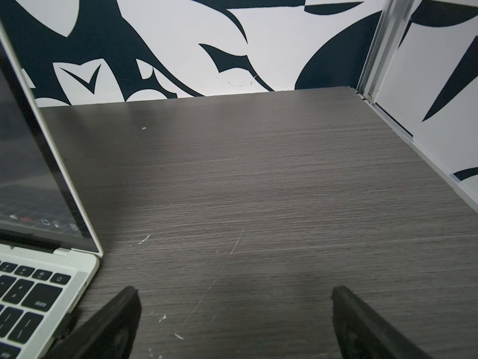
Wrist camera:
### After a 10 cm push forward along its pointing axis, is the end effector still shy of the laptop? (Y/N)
N

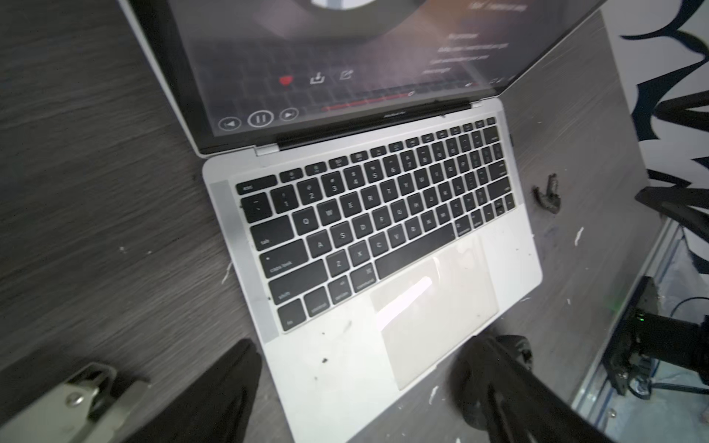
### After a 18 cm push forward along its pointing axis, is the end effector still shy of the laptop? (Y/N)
N

